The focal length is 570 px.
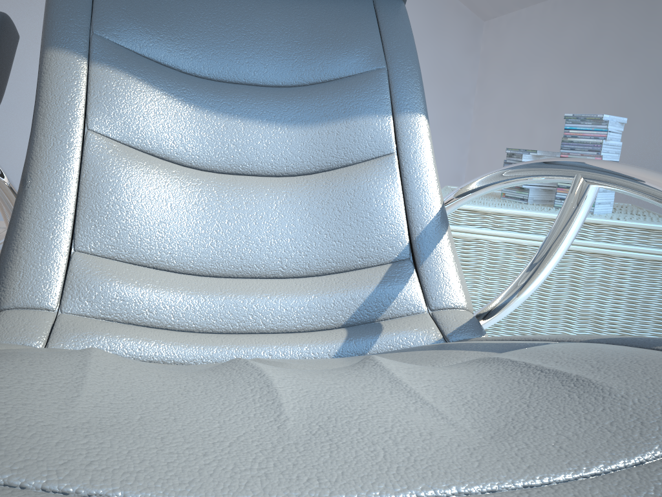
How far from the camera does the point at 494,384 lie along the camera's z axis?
1.38 feet

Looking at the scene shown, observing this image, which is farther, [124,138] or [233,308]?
[124,138]

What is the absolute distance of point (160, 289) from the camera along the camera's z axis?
2.70 feet

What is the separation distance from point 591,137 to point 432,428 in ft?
5.27

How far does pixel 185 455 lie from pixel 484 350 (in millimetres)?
413

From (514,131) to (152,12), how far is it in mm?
2794

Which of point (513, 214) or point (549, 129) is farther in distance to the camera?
point (549, 129)

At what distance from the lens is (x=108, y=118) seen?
91 centimetres

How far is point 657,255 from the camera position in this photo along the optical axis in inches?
61.3

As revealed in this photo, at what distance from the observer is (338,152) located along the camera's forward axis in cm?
102

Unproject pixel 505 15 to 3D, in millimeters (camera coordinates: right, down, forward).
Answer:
(1085, -1448, 3572)

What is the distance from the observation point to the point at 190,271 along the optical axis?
0.87 meters

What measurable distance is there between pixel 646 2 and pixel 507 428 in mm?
2752

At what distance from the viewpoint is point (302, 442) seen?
31cm

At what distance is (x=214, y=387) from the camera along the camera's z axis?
385 mm

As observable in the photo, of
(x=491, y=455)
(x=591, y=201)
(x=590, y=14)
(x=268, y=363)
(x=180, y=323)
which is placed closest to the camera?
(x=491, y=455)

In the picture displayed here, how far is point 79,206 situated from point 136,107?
20 cm

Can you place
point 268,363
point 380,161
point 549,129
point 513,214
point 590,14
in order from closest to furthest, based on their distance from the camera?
1. point 268,363
2. point 380,161
3. point 513,214
4. point 590,14
5. point 549,129

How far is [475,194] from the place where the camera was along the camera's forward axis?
3.19ft

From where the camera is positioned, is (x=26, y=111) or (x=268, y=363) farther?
(x=26, y=111)

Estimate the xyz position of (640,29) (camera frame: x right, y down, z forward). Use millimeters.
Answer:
(1358, -960, 2516)

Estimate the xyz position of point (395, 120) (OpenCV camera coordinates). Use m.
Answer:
(0.12, -0.23, 1.05)

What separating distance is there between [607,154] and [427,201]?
3.30 feet
